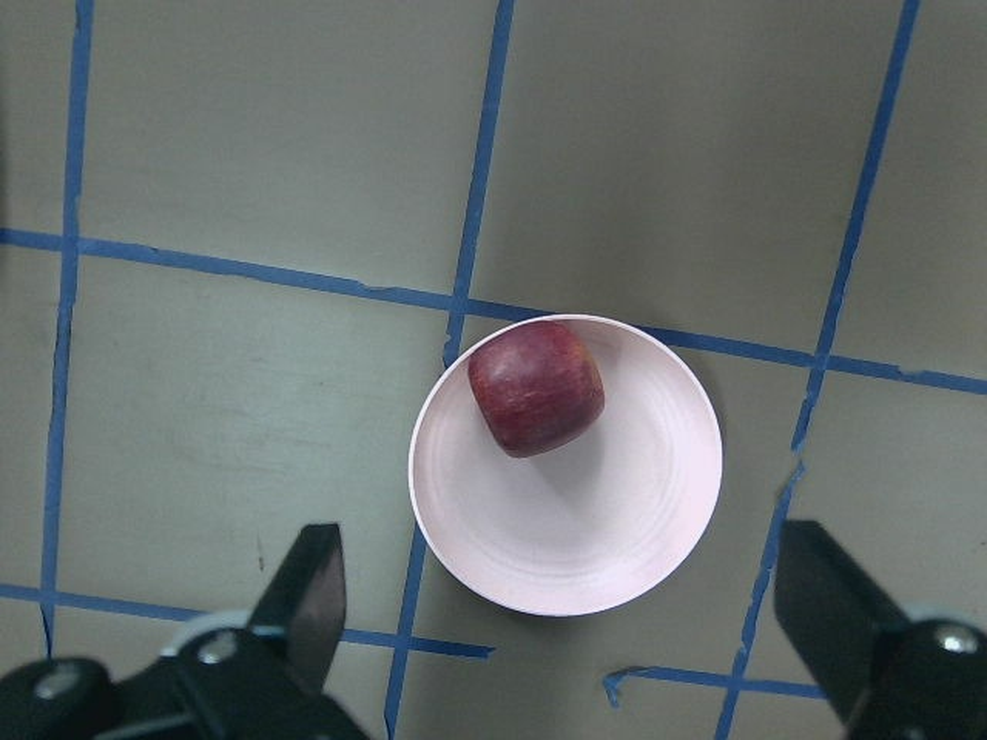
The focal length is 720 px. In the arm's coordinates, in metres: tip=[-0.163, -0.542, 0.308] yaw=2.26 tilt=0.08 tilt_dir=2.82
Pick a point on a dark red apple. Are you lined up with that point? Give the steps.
Dark red apple: pixel (535, 384)
Where the gripper would land: (508, 367)
Gap right in the image ~ 0.014 m
Gap up in the image ~ -0.009 m
Image right, in the arm's axes = (cos(yaw), sin(yaw)) = (cos(2.26), sin(2.26)) = (-0.636, 0.772)
Image up, in the arm's axes = (-sin(yaw), cos(yaw)) = (-0.772, -0.636)
Move = gap right * image right + gap up * image up = 0.014 * (-0.636, 0.772) + (-0.009) * (-0.772, -0.636) = (-0.002, 0.017) m
New position = tip + move = (-0.163, -0.542) + (-0.002, 0.017) = (-0.165, -0.525) m
Length of the move = sqrt((-0.002)**2 + 0.017**2) = 0.017 m
Lined up (within 0.02 m)? 0.017 < 0.02, so yes
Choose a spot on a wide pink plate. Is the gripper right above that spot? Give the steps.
Wide pink plate: pixel (566, 531)
Where the gripper would land: (508, 367)
Gap right in the image ~ 0.040 m
Gap up in the image ~ -0.124 m
Image right, in the arm's axes = (cos(yaw), sin(yaw)) = (cos(2.26), sin(2.26)) = (-0.636, 0.772)
Image up, in the arm's axes = (-sin(yaw), cos(yaw)) = (-0.772, -0.636)
Move = gap right * image right + gap up * image up = 0.040 * (-0.636, 0.772) + (-0.124) * (-0.772, -0.636) = (0.070, 0.110) m
New position = tip + move = (-0.163, -0.542) + (0.070, 0.110) = (-0.093, -0.432) m
Length of the move = sqrt(0.070**2 + 0.110**2) = 0.130 m
Lined up (within 0.02 m)? 0.130 >= 0.02, so no
